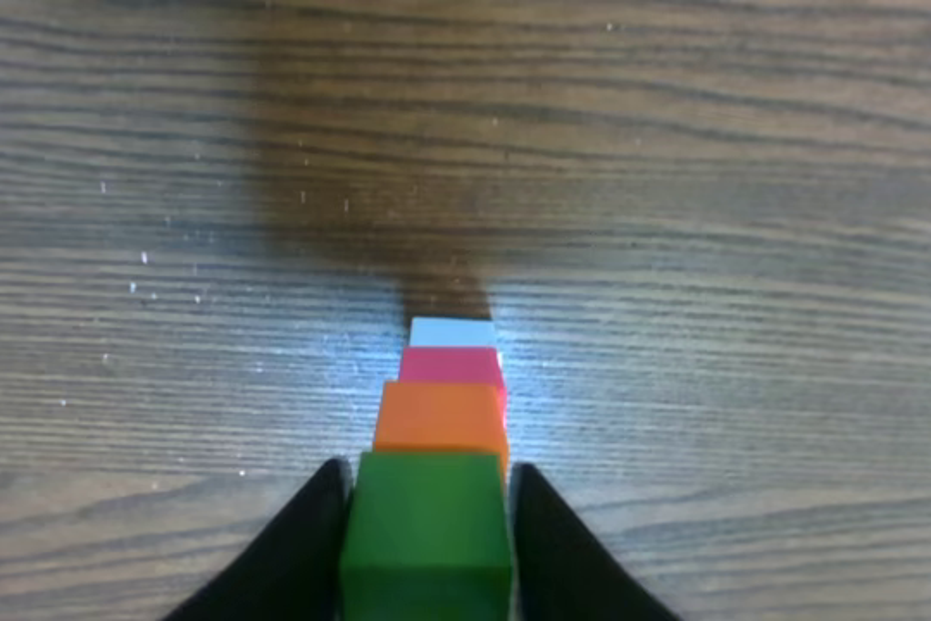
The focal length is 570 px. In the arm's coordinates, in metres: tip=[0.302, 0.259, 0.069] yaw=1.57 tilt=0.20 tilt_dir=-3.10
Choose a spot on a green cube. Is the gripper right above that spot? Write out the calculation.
Green cube: pixel (424, 563)
Spot straight below the gripper: (430, 489)
Gap right in the picture ≈ 0.000 m
Gap up in the picture ≈ 0.007 m, ignoring height (the point only appears below the landing spot because of the viewpoint)
Picture right, in the arm's axes = (cos(yaw), sin(yaw)) = (cos(1.57), sin(1.57)) = (0.001, 1.000)
Picture up, in the arm's axes = (-sin(yaw), cos(yaw)) = (-1.000, 0.001)
Move = gap right × picture right + gap up × picture up = 0.000 × (0.001, 1.000) + 0.007 × (-1.000, 0.001) = (-0.007, 0.000) m
New position = tip + move = (0.302, 0.259) + (-0.007, 0.000) = (0.295, 0.259) m
Distance to move = √((-0.007)² + 0.000²) = 0.007 m
Lined up (within 0.02 m)? 0.007 < 0.02, so yes
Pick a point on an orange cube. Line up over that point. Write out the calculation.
Orange cube: pixel (437, 416)
Spot straight below the gripper: (430, 489)
Gap right in the picture ≈ 0.001 m
Gap up in the picture ≈ 0.006 m
Picture right, in the arm's axes = (cos(yaw), sin(yaw)) = (cos(1.57), sin(1.57)) = (0.001, 1.000)
Picture up, in the arm's axes = (-sin(yaw), cos(yaw)) = (-1.000, 0.001)
Move = gap right × picture right + gap up × picture up = 0.001 × (0.001, 1.000) + 0.006 × (-1.000, 0.001) = (-0.006, 0.001) m
New position = tip + move = (0.302, 0.259) + (-0.006, 0.001) = (0.296, 0.260) m
Distance to move = √((-0.006)² + 0.001²) = 0.006 m
Lined up before the move (within 0.02 m)? 0.006 < 0.02, so yes
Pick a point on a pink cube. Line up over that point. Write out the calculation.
Pink cube: pixel (449, 364)
Spot straight below the gripper: (430, 489)
Gap right in the picture ≈ 0.004 m
Gap up in the picture ≈ 0.005 m
Picture right, in the arm's axes = (cos(yaw), sin(yaw)) = (cos(1.57), sin(1.57)) = (0.001, 1.000)
Picture up, in the arm's axes = (-sin(yaw), cos(yaw)) = (-1.000, 0.001)
Move = gap right × picture right + gap up × picture up = 0.004 × (0.001, 1.000) + 0.005 × (-1.000, 0.001) = (-0.005, 0.004) m
New position = tip + move = (0.302, 0.259) + (-0.005, 0.004) = (0.297, 0.263) m
Distance to move = √((-0.005)² + 0.004²) = 0.006 m
Lined up before the move (within 0.02 m)? 0.006 < 0.02, so yes
